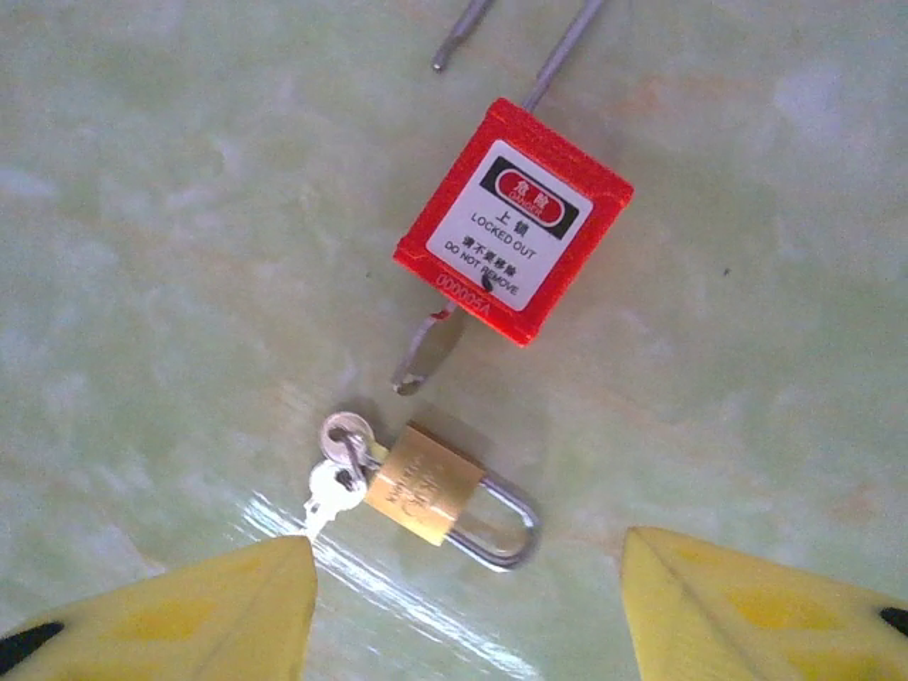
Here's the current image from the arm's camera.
The estimated width of the label seen at column 515, row 219 is 27 mm.
In camera coordinates, the small brass padlock seen at column 423, row 483 has a depth of 144 mm.
Judging by eye, the label seen at column 515, row 219 is 127 mm from the camera.
